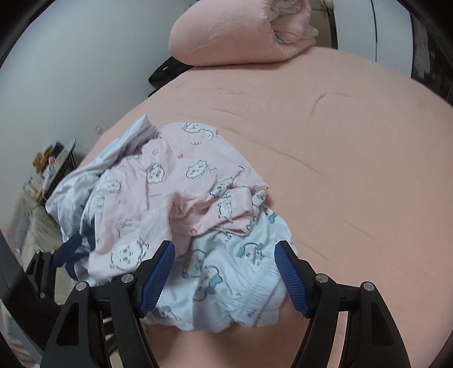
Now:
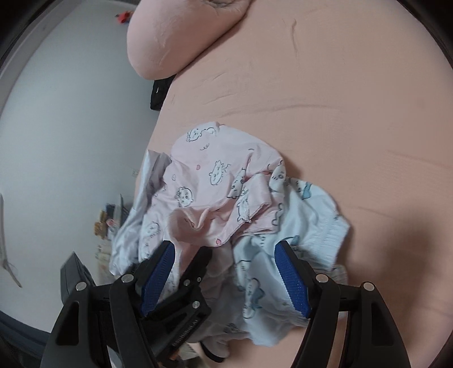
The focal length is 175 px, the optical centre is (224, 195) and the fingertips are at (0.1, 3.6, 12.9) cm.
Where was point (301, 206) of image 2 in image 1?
[268, 225]
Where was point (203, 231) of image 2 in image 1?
[182, 218]
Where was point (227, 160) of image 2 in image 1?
[215, 165]
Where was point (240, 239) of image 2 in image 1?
[209, 232]
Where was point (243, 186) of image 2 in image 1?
[227, 191]
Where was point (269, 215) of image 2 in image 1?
[245, 221]
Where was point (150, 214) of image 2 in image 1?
[114, 172]
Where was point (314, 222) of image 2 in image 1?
[274, 240]
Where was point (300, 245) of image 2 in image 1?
[262, 251]
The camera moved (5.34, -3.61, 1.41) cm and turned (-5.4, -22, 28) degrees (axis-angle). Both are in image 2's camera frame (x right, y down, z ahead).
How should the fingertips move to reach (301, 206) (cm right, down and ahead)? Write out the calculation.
Same point in image 1: (268, 225)
Lens distortion: small
Without the rotation = (268, 225) rotated by (5.4, 22, -28) degrees = (356, 166)
Shift in x = 356 - 301 = 55 px
Pixels from centre = 356 - 224 = 132 px
Depth = (focal length * move right - pixels from centre * move ahead) / shift = (175 * 5.34 - 132 * 1.41) / 55 = (934.5 - 186.12) / 55 = 748.38 / 55 = 13.6 cm
Right of the camera: about 6.4 cm
Down from the camera: about 0.9 cm
From the fingertips = (right, down, depth) - fingertips = (6.4, 0.9, 13.6) - (0.1, 3.6, 12.9) = (6.3, -2.7, 0.7) cm
If I closed now, would that point be between the fingertips? no
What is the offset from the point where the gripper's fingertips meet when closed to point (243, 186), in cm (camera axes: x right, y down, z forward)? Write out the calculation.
Same point in image 1: (227, 191)
Lens distortion: small
Without the rotation = (227, 191) rotated by (5.4, 22, -28) degrees = (289, 156)
Shift in x = 289 - 243 = 46 px
Pixels from centre = 289 - 224 = 65 px
Depth = (focal length * move right - pixels from centre * move ahead) / shift = (175 * 5.34 - 65 * 1.41) / 46 = (934.5 - 91.65) / 46 = 842.85 / 46 = 18.3 cm
Right of the camera = (x - centre x) * depth / focal length = (243 - 224) * 18.3 / 175 = 2.0 cm
Down from the camera = (y - centre y) * depth / focal length = (186 - 195) * 18.3 / 175 = -0.9 cm
From the fingertips = (right, down, depth) - fingertips = (2.0, -0.9, 18.3) - (0.1, 3.6, 12.9) = (1.9, -4.5, 5.4) cm
If I closed now, would that point be between the fingertips? no
